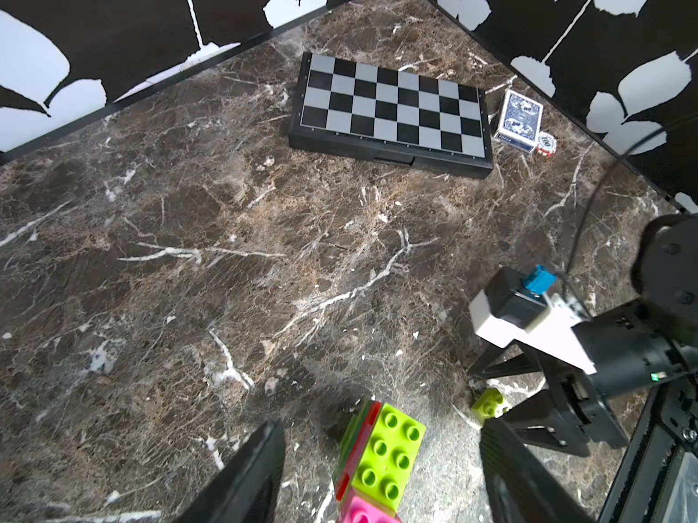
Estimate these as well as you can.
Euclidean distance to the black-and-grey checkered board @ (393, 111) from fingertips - 41.3 cm
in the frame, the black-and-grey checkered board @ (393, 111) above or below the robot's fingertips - above
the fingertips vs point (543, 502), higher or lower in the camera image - higher
